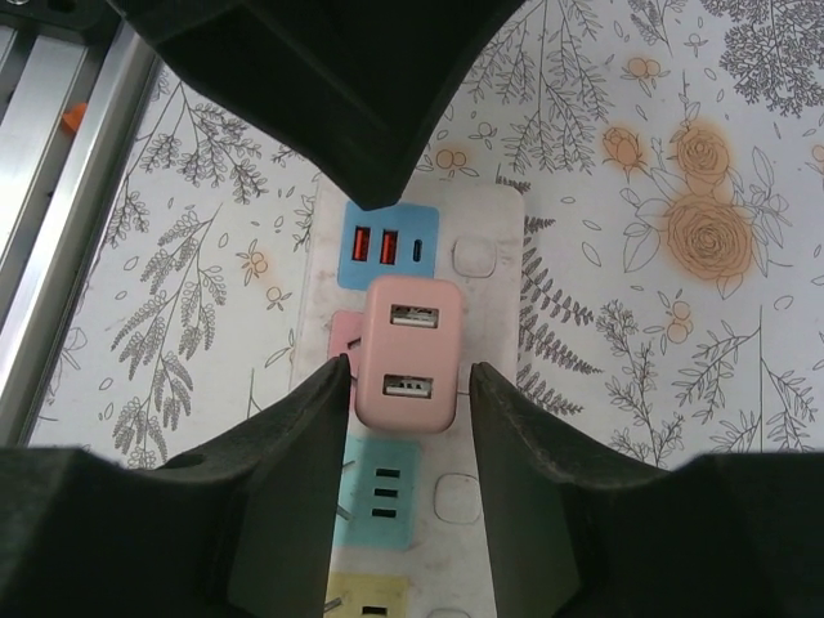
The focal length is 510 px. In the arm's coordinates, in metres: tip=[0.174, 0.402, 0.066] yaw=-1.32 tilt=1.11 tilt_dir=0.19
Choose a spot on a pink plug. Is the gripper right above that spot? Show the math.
Pink plug: at (410, 354)
Going straight down, the gripper lands at: (408, 372)
Gap right in the image ≈ -0.001 m
Gap up in the image ≈ 0.002 m
Image right, in the arm's axes = (cos(yaw), sin(yaw)) = (cos(-1.32), sin(-1.32)) = (0.248, -0.969)
Image up, in the arm's axes = (-sin(yaw), cos(yaw)) = (0.969, 0.248)
Move = gap right * image right + gap up * image up = -0.001 * (0.248, -0.969) + 0.002 * (0.969, 0.248) = (0.002, 0.001) m
Target = tip + move = (0.174, 0.402) + (0.002, 0.001) = (0.176, 0.403) m
Length of the move = sqrt(0.002^2 + 0.001^2) = 0.002 m
Lined up (within 0.02 m)? 0.002 < 0.02, so yes
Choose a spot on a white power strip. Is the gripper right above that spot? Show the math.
White power strip: at (496, 309)
Going straight down, the gripper lands at: (408, 372)
Gap right in the image ≈ 0.033 m
Gap up in the image ≈ 0.026 m
Image right, in the arm's axes = (cos(yaw), sin(yaw)) = (cos(-1.32), sin(-1.32)) = (0.248, -0.969)
Image up, in the arm's axes = (-sin(yaw), cos(yaw)) = (0.969, 0.248)
Move = gap right * image right + gap up * image up = 0.033 * (0.248, -0.969) + 0.026 * (0.969, 0.248) = (0.033, -0.026) m
Target = tip + move = (0.174, 0.402) + (0.033, -0.026) = (0.207, 0.376) m
Length of the move = sqrt(0.033^2 + (-0.026)^2) = 0.042 m
Lined up (within 0.02 m)? 0.042 >= 0.02, so no
